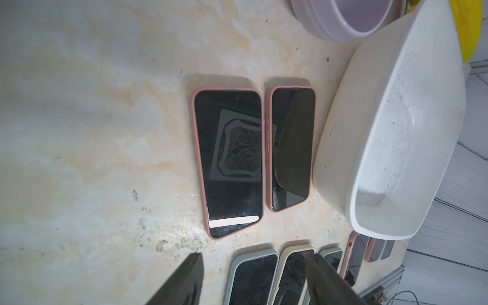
How far does the TCP still need to travel forward to reach the level of the pink-cased phone at pixel (206, 88)? Tell me briefly. Roughly 10.2 cm ahead of the tips.
left or right of the gripper, the pink-cased phone at pixel (206, 88)? Tell me briefly. My answer: left.
From the end effector's own viewpoint, up or down to point at the pink-cased phone at pixel (206, 88)? Tell me briefly. Head up to aim at the pink-cased phone at pixel (206, 88).
